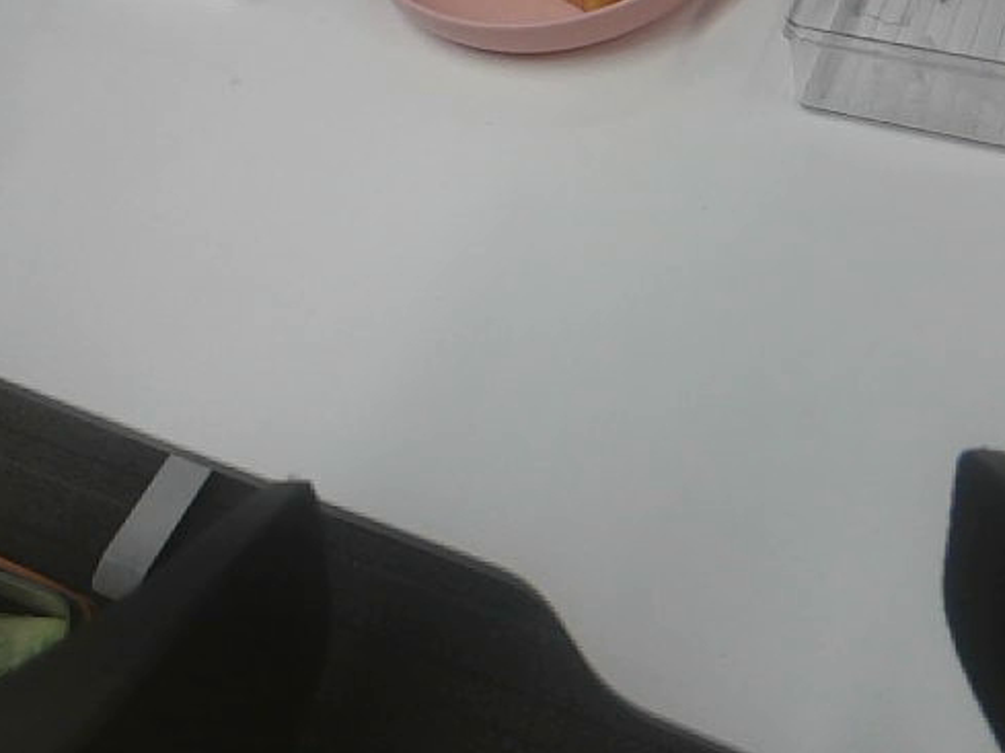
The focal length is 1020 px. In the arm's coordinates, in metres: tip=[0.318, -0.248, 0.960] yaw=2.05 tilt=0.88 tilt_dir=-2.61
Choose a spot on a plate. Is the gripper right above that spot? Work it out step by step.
Plate: at (477, 9)
Spot straight below the gripper: (646, 741)
Error right in the image ≈ -0.078 m
Error up in the image ≈ 0.337 m
Image right, in the arm's axes = (cos(yaw), sin(yaw)) = (cos(2.05), sin(2.05)) = (-0.461, 0.887)
Image up, in the arm's axes = (-sin(yaw), cos(yaw)) = (-0.887, -0.461)
Move = error right × image right + error up × image up = -0.078 × (-0.461, 0.887) + 0.337 × (-0.887, -0.461) = (-0.263, -0.225) m
Target = tip + move = (0.318, -0.248) + (-0.263, -0.225) = (0.055, -0.473) m
Distance to move = √((-0.263)² + (-0.225)²) = 0.346 m
Lined up (within 0.02 m)? 0.346 ≥ 0.02, so no
